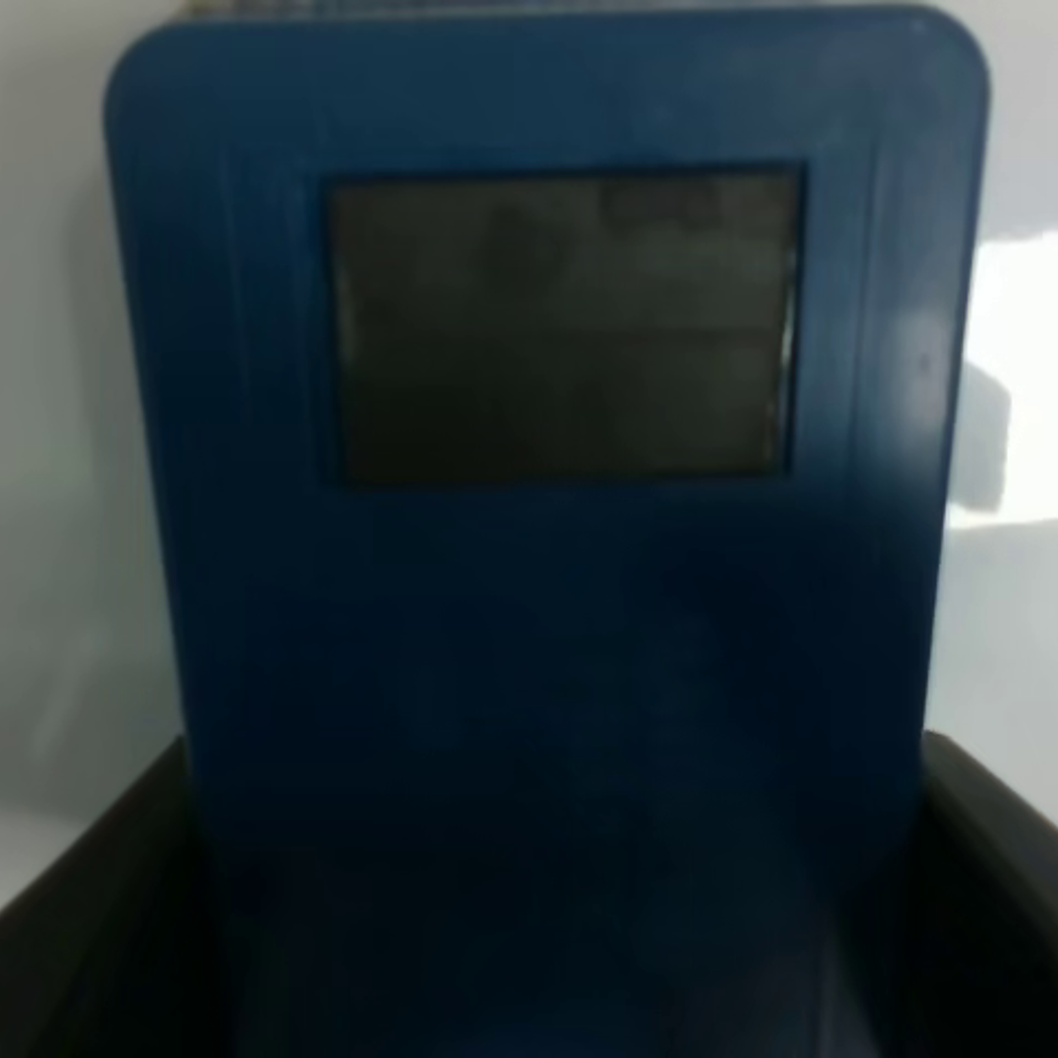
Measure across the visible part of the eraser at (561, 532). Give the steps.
Real size: about 5.1 cm
Opposite edges: (159, 532), (942, 532)
Size in pixels = 942 - 159 = 783 px
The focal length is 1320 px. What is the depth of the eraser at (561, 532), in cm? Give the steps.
Distance = focal length * real size / size in pixels = 1320 * 5.1 / 783 = 8.6 cm
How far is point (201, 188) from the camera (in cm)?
8.0
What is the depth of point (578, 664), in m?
0.090
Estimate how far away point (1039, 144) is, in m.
0.118
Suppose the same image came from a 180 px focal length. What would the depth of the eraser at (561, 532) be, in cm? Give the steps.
Distance = focal length * real size / size in pixels = 180 * 5.1 / 783 = 1.2 cm
